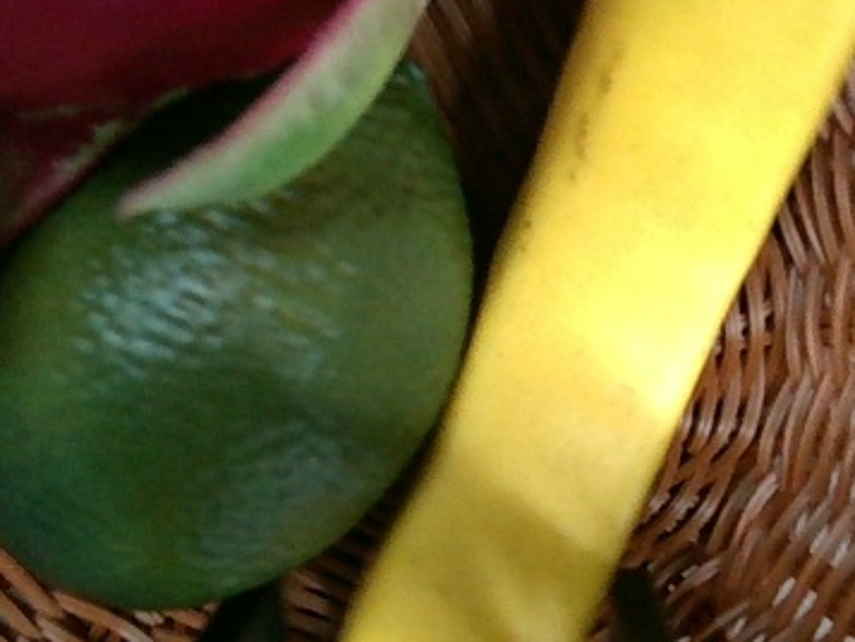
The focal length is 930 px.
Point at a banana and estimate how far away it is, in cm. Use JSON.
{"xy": [643, 252], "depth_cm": 12.4}
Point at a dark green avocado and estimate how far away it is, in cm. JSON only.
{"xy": [211, 394], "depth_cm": 11.1}
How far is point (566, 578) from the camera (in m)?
0.13
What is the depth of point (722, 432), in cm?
16.9
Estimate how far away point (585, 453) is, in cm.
12.8
